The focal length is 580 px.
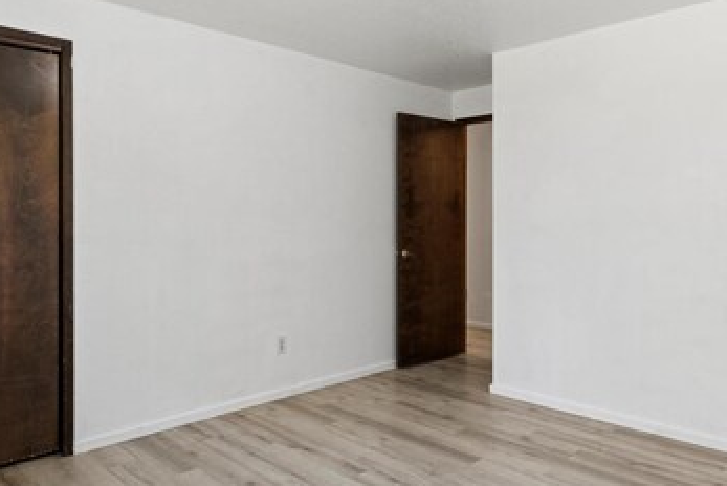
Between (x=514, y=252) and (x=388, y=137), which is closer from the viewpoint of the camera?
(x=514, y=252)

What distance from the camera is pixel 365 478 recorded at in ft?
9.52

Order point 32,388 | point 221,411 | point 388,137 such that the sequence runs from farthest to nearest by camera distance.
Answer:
point 388,137 > point 221,411 > point 32,388

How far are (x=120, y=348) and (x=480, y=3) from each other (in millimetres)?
2861

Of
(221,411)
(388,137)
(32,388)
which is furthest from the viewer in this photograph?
(388,137)

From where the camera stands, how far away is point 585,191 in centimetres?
372

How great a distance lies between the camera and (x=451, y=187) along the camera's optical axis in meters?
5.32

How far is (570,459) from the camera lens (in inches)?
120

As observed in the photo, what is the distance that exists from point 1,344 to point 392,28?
2.84 meters

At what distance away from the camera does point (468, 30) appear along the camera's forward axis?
367 cm

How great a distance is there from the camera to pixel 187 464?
3.12 metres

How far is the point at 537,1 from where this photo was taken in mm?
3184

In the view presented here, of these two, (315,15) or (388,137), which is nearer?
(315,15)

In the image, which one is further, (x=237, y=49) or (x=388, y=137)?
(x=388, y=137)

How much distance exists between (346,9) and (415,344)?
2899 mm

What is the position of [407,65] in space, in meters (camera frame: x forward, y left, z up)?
(4.57, -0.36, 1.42)

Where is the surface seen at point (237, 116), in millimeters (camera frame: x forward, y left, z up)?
(3937, 838, 861)

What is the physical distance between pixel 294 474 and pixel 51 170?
2.05 m

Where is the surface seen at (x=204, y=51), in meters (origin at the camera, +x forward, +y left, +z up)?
(3.75, 1.01, 1.24)

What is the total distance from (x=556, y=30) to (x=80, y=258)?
320cm

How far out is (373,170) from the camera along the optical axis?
4.82m

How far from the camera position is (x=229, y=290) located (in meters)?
3.93

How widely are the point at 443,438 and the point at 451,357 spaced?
2.04 metres
